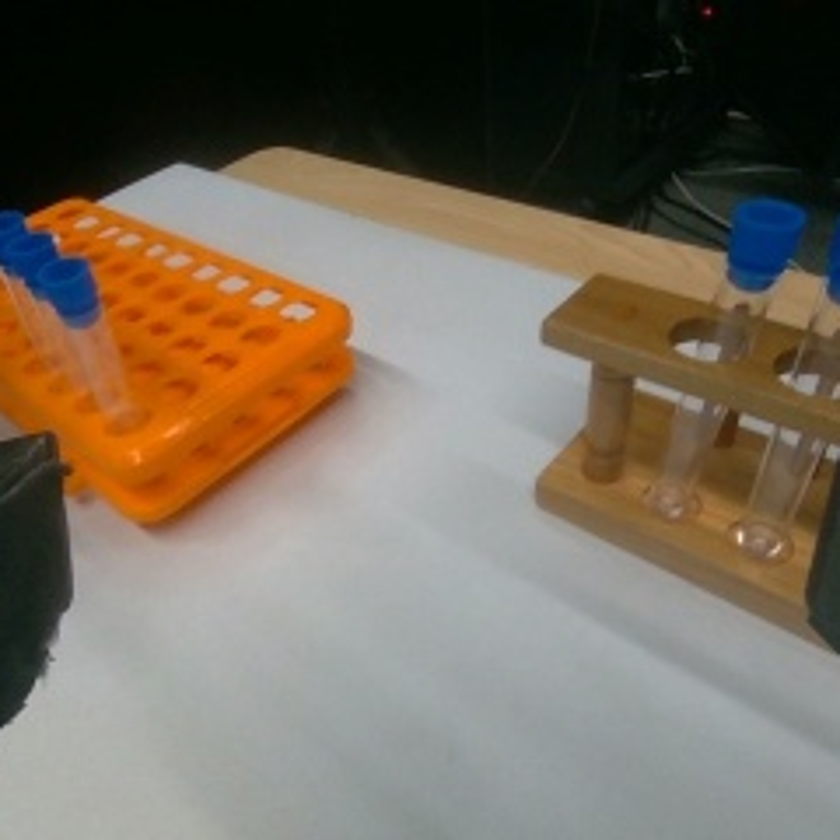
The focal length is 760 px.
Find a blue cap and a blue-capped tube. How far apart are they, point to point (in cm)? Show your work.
Blue cap: pixel (771, 218), depth ≈ 18.8 cm
Blue-capped tube: pixel (64, 278), depth ≈ 24.3 cm
Gap in the image plane ≈ 19.7 cm
Depth gap = 24.3 − 18.8 = 5.5 cm
Straight-line distance = √(gap in the image plane² + depth gap²) = √(19.7² + 5.5²) = 20.5 cm
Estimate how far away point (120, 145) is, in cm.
126.9
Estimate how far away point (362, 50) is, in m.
1.517
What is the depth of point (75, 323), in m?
0.245
